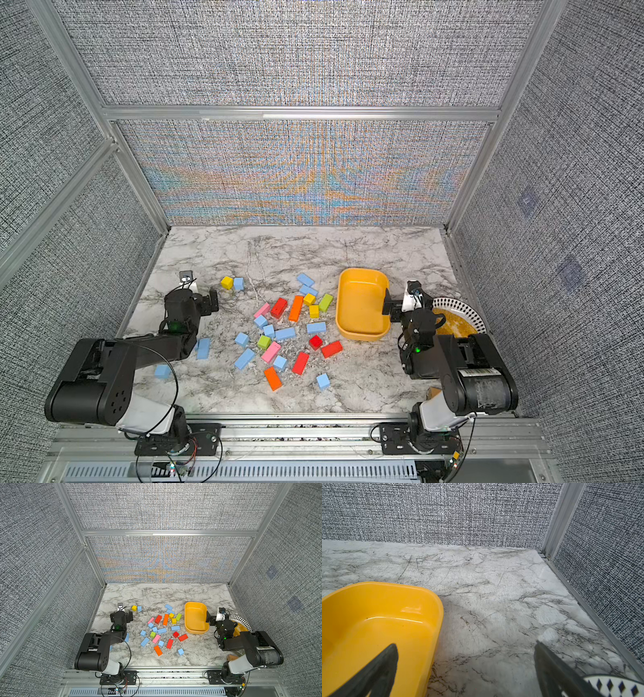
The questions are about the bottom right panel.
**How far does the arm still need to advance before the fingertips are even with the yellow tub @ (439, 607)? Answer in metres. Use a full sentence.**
The fingertips would come level with the yellow tub @ (439, 607) after a forward move of 0.081 metres.

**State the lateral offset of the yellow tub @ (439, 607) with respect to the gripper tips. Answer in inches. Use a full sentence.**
Laterally, the yellow tub @ (439, 607) lies away from the gripper tips by 1.5 inches left.

